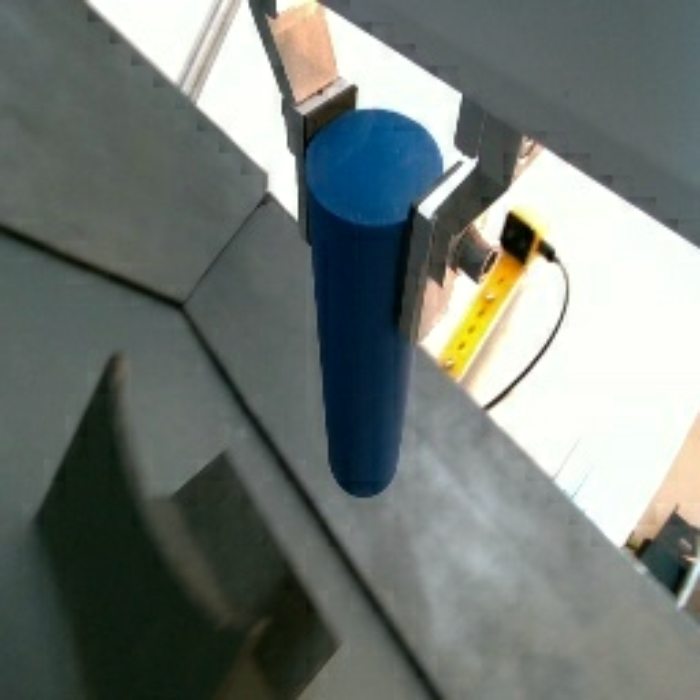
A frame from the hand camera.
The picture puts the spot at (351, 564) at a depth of 365 millimeters.
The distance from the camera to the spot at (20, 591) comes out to 178 millimeters.
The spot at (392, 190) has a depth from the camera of 119 millimeters.
